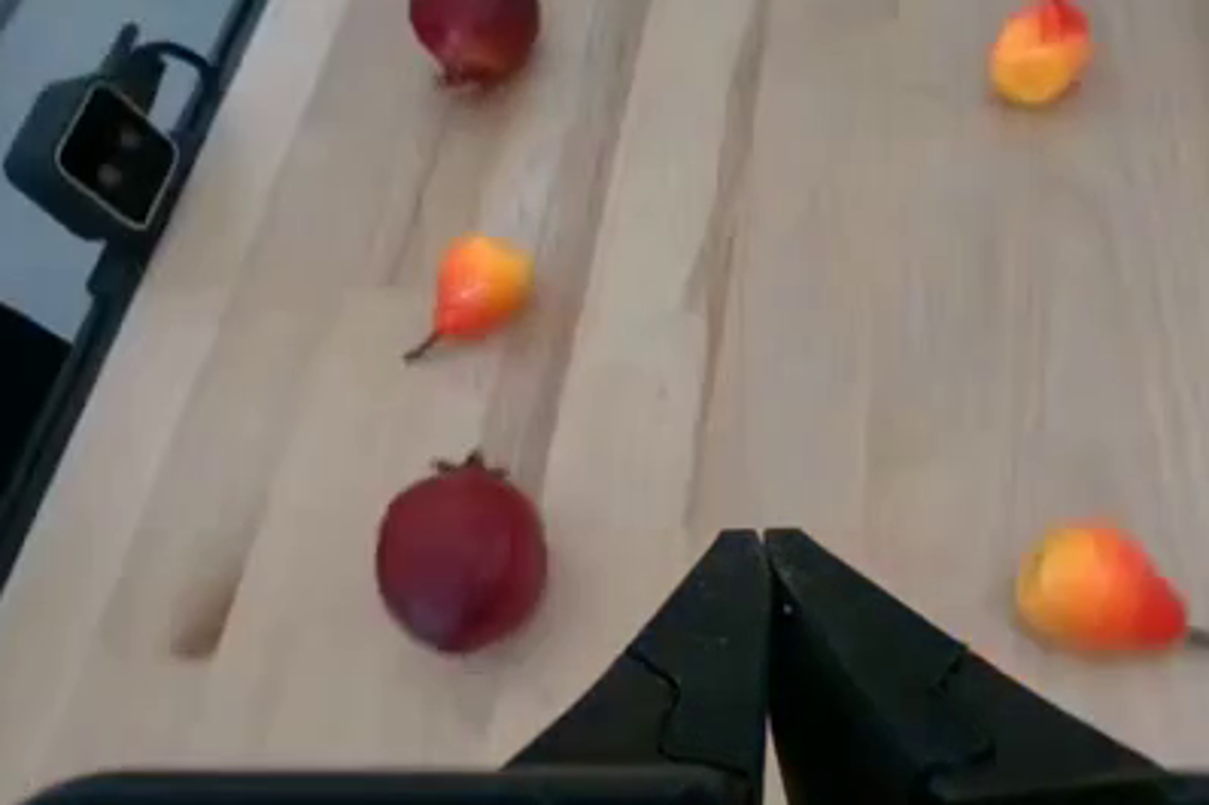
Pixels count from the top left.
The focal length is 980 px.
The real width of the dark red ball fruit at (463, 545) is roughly 47 millimetres.
